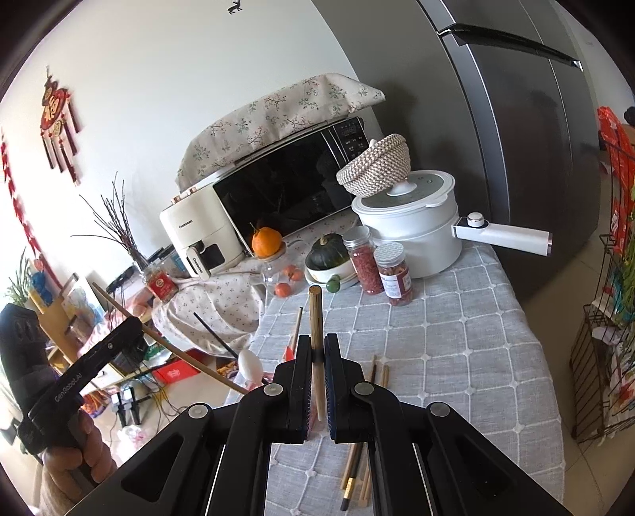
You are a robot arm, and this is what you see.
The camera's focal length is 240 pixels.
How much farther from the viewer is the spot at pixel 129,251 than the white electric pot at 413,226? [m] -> I'd say 0.421 metres.
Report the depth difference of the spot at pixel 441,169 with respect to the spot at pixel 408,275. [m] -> By about 0.162 metres.
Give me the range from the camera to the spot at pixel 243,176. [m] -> 0.598 metres or so.
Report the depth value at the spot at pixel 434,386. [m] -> Depth: 0.314 metres.
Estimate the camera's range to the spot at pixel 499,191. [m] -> Estimated at 0.418 metres.
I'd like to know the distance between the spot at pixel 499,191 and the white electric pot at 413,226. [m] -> About 0.260 metres apart.
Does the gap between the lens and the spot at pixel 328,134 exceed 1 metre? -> no
